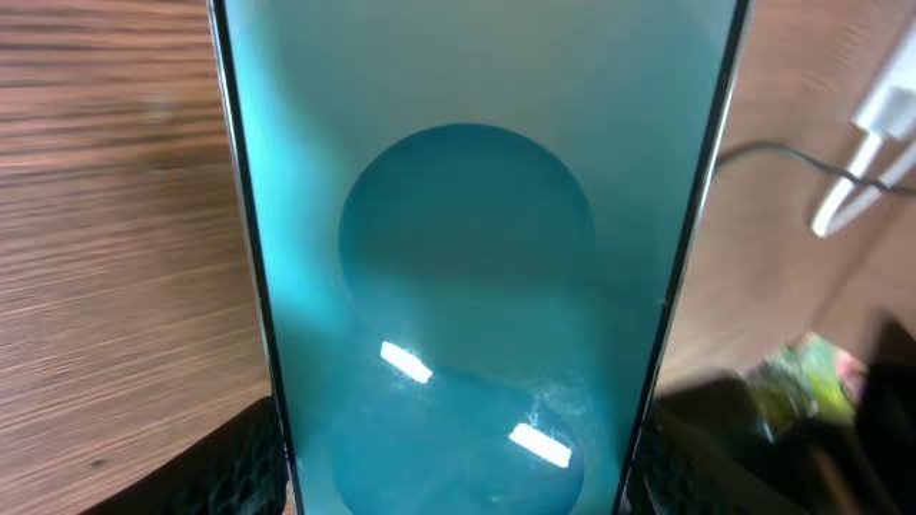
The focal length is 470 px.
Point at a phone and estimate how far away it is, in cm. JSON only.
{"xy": [475, 136], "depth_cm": 6.6}
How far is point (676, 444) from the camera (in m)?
0.07
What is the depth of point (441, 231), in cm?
7.1
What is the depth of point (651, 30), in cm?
6.0
